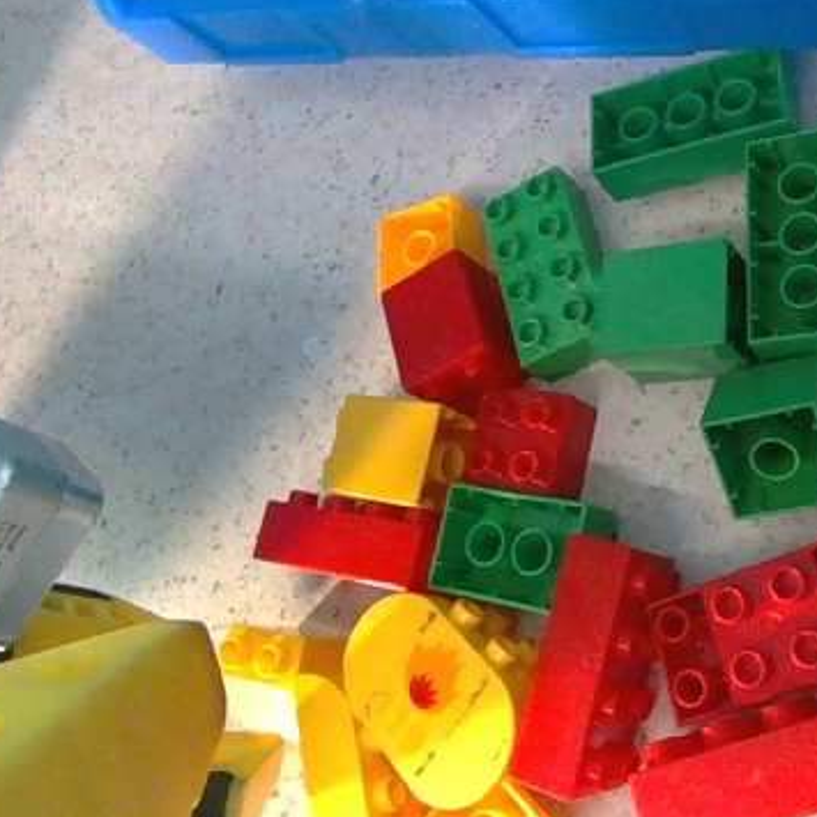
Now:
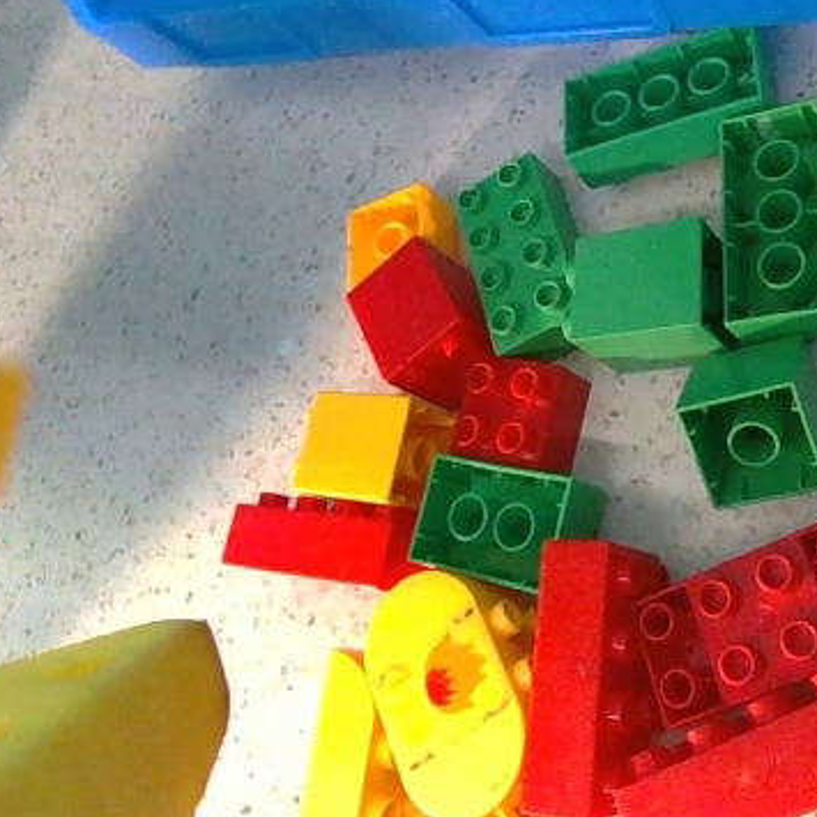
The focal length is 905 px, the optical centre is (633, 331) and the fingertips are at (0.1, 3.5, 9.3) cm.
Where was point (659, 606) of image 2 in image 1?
[674, 609]
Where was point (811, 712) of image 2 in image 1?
out of view
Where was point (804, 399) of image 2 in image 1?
out of view
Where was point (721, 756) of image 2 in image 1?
[733, 753]
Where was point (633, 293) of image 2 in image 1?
[657, 310]
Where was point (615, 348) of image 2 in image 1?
[639, 362]
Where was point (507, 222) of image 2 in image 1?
[534, 235]
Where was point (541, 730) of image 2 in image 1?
[557, 723]
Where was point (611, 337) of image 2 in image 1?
[634, 351]
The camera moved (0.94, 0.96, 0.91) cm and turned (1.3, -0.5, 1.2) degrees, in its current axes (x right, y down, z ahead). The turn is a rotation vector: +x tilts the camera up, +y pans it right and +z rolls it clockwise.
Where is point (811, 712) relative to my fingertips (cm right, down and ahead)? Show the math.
In image 1: out of view, so can't triangulate
Depth: about 19.0 cm
Right of the camera = (x - centre x) * depth / focal length = (811 - 633) * 19.0 / 905 = 3.7 cm
Down from the camera = (y - centre y) * depth / focal length = (712 - 331) * 19.0 / 905 = 8.0 cm
Offset = (right, down, depth) - fingertips = (3.7, 8.0, 19.0) - (0.1, 3.5, 9.3) = (3.6, 4.5, 9.7) cm
Would closing now pinch that exact spot? no
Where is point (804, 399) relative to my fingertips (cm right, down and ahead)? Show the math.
In image 1: out of view, so can't triangulate
Depth: about 22.2 cm
Right of the camera = (x - centre x) * depth / focal length = (804 - 633) * 22.2 / 905 = 4.2 cm
Down from the camera = (y - centre y) * depth / focal length = (399 - 331) * 22.2 / 905 = 1.7 cm
Offset = (right, down, depth) - fingertips = (4.2, 1.7, 22.2) - (0.1, 3.5, 9.3) = (4.1, -1.8, 12.9) cm
Would closing now pinch that exact spot? no
